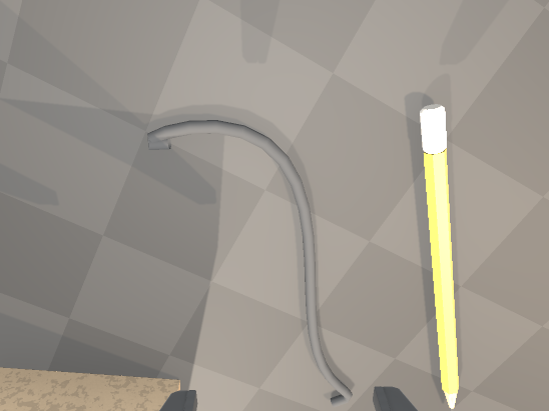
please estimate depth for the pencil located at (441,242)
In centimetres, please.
Around 15.0 centimetres.
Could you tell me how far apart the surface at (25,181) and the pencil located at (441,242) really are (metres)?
Somewhere around 0.149 metres.
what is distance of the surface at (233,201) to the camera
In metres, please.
The surface at (233,201) sits about 0.149 metres away.
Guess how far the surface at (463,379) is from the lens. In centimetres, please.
Roughly 19.0 centimetres from the viewpoint.
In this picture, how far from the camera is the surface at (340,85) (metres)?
That's 0.132 metres.
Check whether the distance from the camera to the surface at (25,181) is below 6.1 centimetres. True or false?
false
